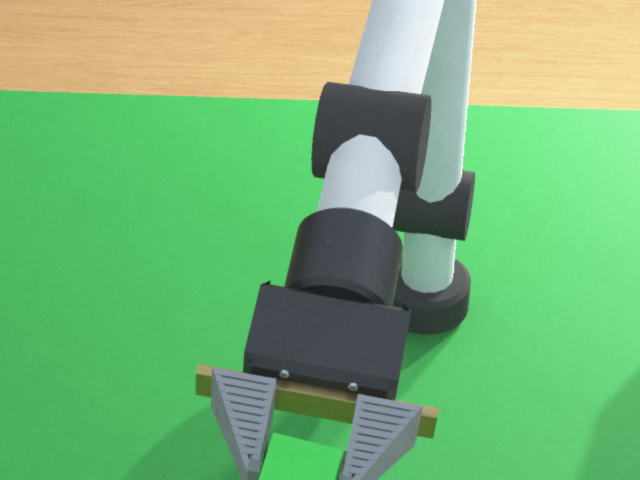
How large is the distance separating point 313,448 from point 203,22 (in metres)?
2.186

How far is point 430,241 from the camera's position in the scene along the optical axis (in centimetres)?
144.0

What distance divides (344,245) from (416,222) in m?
0.470

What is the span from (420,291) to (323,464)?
59.1 centimetres

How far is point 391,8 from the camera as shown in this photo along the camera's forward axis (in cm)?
106.8

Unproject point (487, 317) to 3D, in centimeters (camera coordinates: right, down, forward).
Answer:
(13.3, 6.1, 150.6)

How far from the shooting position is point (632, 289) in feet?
5.032

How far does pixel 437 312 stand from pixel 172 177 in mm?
291

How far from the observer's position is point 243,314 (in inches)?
59.22

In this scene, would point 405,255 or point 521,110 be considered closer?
point 405,255

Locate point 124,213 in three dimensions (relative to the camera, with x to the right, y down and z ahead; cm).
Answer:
(-16.4, -2.2, 159.4)

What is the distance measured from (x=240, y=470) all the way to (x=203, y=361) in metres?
0.553

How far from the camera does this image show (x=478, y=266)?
5.090 ft

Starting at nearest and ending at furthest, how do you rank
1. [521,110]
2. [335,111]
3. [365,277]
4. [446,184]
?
[365,277] → [335,111] → [446,184] → [521,110]

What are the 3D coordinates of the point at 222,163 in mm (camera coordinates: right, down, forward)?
(-84, -66, 1646)

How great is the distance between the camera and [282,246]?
1.566 m

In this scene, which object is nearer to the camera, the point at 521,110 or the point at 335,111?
the point at 335,111

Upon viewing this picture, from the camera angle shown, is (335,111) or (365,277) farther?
(335,111)

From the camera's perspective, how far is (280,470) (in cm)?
89.0

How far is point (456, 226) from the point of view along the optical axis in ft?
4.648

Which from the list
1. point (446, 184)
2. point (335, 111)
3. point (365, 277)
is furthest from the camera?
point (446, 184)

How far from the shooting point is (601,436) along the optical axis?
4.633 feet

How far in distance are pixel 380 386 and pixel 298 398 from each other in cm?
4.1
